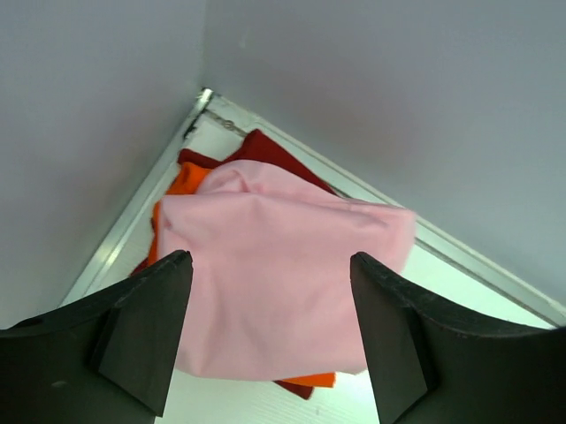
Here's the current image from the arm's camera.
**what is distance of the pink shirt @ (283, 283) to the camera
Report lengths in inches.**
12.7 inches.

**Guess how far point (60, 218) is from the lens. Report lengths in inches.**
10.6 inches.

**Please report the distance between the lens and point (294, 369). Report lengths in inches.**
12.8 inches.

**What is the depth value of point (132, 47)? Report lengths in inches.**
8.9 inches.

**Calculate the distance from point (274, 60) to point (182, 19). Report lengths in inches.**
3.6 inches.

